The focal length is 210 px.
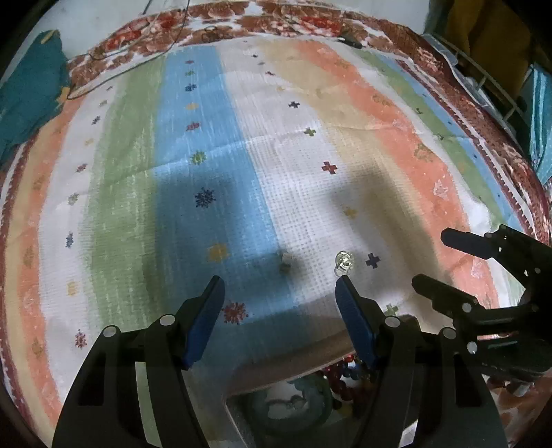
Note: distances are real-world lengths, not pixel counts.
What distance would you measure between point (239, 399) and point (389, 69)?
761 millimetres

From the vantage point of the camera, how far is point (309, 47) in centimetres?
39.4

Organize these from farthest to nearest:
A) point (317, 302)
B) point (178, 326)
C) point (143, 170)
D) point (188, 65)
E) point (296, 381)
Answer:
1. point (188, 65)
2. point (143, 170)
3. point (317, 302)
4. point (296, 381)
5. point (178, 326)

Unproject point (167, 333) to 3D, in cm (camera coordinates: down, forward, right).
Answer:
(4.2, 6.8, -4.4)

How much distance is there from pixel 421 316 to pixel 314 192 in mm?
184

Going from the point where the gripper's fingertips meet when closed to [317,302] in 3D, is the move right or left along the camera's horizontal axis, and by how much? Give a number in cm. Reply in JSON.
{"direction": "right", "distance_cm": 3.5}

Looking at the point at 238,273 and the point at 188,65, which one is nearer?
the point at 238,273

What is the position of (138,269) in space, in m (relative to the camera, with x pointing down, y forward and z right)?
(0.040, 0.168, -0.136)

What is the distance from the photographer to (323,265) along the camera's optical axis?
0.195m

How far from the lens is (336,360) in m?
0.104

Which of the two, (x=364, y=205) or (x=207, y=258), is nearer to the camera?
(x=207, y=258)

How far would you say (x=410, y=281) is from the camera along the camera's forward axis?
0.636 feet

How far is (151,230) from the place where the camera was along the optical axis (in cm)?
18.7

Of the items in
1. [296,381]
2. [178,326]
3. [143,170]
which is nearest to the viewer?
[178,326]

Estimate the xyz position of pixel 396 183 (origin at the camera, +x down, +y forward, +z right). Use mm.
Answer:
(-58, 243, 152)

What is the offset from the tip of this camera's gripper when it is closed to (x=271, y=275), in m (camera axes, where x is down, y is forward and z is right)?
(0.008, 0.056, -0.007)

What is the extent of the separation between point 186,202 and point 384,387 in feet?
0.715

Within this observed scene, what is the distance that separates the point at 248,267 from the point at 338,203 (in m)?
0.115

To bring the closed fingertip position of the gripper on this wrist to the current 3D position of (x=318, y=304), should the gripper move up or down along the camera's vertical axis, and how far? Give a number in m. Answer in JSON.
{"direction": "down", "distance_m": 0.035}

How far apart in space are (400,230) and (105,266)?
32.6cm

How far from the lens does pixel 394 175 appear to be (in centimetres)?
24.8

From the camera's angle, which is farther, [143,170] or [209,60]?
[209,60]

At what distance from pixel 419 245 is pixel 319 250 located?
5.15 inches

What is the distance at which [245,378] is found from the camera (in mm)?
119

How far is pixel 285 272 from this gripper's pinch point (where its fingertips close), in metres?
0.059

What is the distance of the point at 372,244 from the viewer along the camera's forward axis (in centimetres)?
20.7

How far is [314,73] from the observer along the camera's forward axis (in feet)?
1.079
